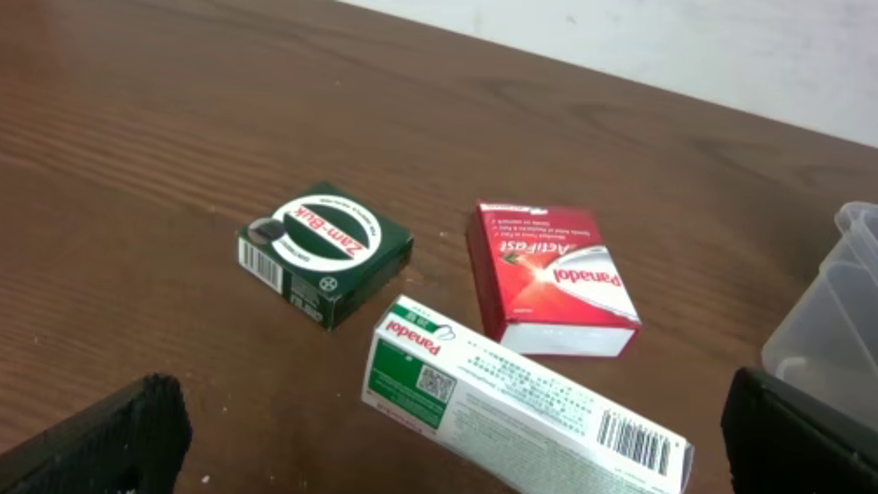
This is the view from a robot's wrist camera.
the red box at (552, 295) width, estimated (cm): 8
the green square box at (323, 250) span across (cm): 7
estimated depth of the red box at (552, 295) (cm): 28
